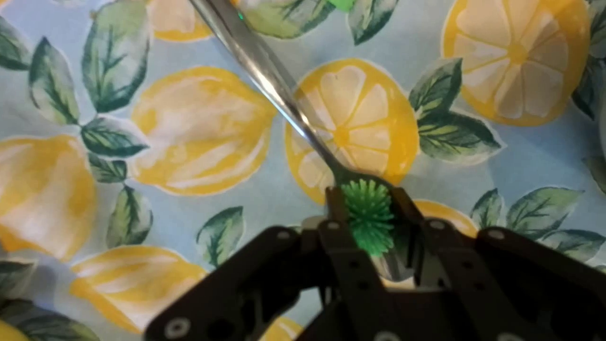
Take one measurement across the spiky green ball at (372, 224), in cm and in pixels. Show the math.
True span: about 3.7 cm
Opposite edges: (362, 180), (379, 255)
Apparent span = sqrt((379 - 362)^2 + (255 - 180)^2) = 77 px
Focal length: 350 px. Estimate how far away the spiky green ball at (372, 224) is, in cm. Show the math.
Depth = focal length * true span / apparent span = 350 * 3.7 / 77 = 16.8 cm
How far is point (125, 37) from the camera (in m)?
0.17
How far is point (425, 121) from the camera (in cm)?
18.6
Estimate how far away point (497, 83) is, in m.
0.18
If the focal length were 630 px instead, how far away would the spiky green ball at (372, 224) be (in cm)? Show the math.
Depth = focal length * true span / apparent span = 630 * 3.7 / 77 = 30.3 cm
